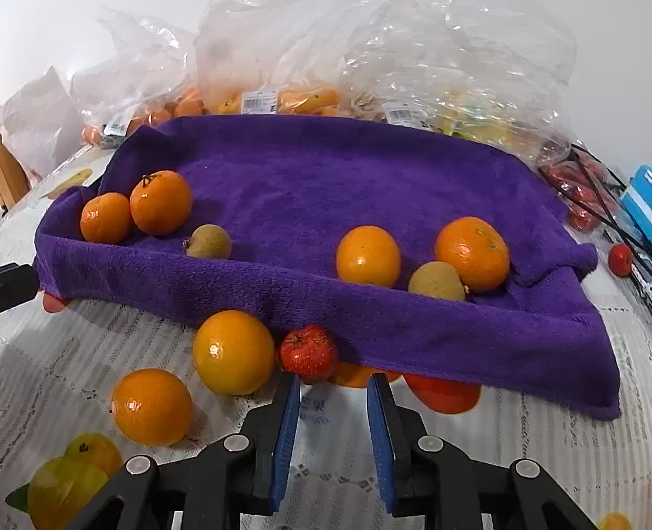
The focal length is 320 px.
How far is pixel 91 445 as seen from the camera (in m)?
0.10

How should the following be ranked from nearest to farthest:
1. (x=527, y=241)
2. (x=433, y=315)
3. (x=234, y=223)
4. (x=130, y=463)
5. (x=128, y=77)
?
(x=130, y=463)
(x=433, y=315)
(x=527, y=241)
(x=234, y=223)
(x=128, y=77)

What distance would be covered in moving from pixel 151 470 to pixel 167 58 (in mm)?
340

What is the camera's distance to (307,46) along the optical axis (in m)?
0.27

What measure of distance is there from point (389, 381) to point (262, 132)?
25.0 centimetres

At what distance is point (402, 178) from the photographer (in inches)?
10.20

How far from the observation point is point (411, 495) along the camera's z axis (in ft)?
0.20

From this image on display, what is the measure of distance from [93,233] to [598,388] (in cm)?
31.0

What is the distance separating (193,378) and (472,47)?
297 mm

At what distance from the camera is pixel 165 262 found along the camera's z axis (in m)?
0.13

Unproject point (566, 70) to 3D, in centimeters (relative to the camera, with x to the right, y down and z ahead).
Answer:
(17.9, -15.6, 16.2)

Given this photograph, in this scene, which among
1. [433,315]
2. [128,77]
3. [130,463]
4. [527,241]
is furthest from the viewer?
[128,77]

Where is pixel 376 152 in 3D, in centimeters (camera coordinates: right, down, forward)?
(4.4, -10.1, 27.6)

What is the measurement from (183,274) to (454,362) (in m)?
0.12

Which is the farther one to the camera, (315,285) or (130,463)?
(315,285)

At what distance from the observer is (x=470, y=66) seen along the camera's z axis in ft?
0.71

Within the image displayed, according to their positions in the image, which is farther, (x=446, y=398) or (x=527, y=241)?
(x=527, y=241)

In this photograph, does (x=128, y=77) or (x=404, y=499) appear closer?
(x=404, y=499)

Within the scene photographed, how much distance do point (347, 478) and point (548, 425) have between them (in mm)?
98

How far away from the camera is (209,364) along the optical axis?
11.3 cm

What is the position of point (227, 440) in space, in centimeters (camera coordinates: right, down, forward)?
(-2.7, 4.6, 7.4)

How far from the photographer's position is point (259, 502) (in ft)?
0.20

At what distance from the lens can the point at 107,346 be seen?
141mm
